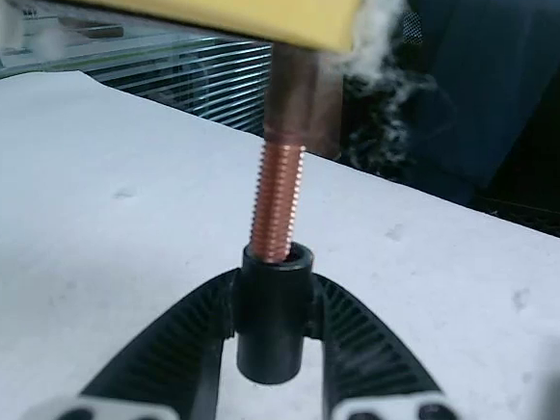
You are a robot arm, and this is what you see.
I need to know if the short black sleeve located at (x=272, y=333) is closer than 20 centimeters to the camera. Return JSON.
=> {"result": true}
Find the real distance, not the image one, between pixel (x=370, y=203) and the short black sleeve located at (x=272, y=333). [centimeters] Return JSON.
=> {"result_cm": 32.0}
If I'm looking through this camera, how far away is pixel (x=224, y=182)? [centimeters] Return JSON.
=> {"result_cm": 43.2}
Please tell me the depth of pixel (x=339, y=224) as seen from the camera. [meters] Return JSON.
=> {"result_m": 0.384}
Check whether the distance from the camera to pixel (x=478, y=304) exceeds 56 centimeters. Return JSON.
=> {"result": false}
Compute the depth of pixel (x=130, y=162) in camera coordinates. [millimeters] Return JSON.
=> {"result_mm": 450}
